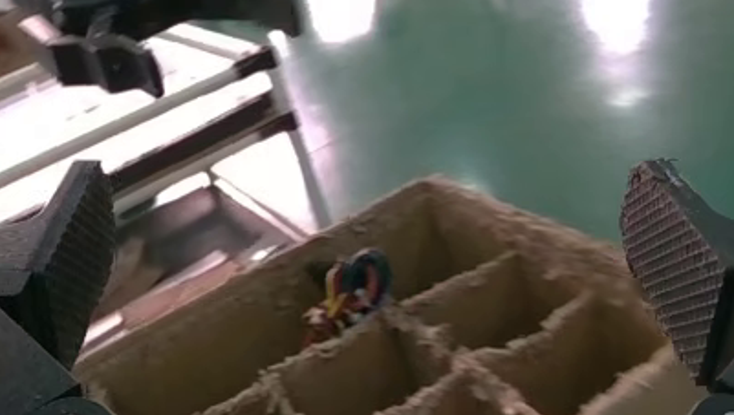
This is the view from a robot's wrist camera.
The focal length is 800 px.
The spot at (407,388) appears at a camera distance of 20 inches.
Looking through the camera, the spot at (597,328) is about 19 inches away.
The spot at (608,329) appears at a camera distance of 19 inches.
